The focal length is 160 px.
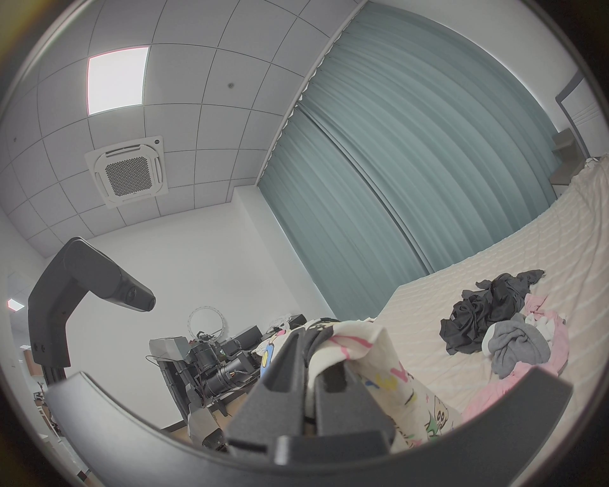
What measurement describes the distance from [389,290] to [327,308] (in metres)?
1.081

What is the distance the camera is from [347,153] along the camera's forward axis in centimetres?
155.4

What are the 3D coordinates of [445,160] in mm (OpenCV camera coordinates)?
(1115, -651, 947)

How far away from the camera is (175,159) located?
1.577 metres

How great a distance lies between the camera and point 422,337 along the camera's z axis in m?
0.565

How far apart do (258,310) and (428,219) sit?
7.757 ft

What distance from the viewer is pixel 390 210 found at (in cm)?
141.8

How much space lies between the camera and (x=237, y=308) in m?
2.142

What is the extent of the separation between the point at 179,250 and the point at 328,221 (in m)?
2.220

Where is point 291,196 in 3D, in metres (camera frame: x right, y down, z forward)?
(-0.189, -0.696, 2.371)

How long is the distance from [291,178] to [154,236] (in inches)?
91.01

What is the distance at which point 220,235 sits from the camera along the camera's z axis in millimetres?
2549

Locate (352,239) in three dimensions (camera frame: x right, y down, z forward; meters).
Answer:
(0.554, -0.048, 1.828)

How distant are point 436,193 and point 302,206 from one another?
162.8 cm

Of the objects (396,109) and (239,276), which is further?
(239,276)

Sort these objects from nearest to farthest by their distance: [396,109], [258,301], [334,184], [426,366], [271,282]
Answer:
[426,366] < [396,109] < [334,184] < [258,301] < [271,282]

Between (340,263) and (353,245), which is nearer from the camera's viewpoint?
(353,245)

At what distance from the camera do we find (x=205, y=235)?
2.421m

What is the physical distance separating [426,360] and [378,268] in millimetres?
1317

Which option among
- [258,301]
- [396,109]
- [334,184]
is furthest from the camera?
[258,301]

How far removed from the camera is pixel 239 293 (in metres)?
2.263

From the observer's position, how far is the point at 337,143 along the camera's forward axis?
1.594 meters

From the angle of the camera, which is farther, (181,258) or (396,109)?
(181,258)
